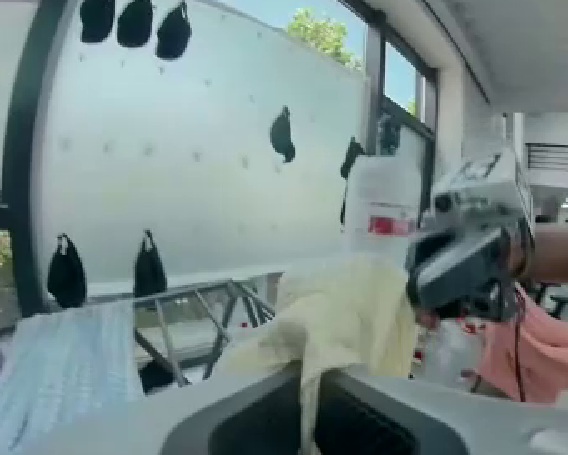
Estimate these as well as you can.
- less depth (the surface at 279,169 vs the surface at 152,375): the surface at 152,375
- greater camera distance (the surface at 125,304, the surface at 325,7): the surface at 325,7
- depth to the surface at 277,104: 117.9 centimetres
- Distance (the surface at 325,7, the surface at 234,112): 98.2 centimetres
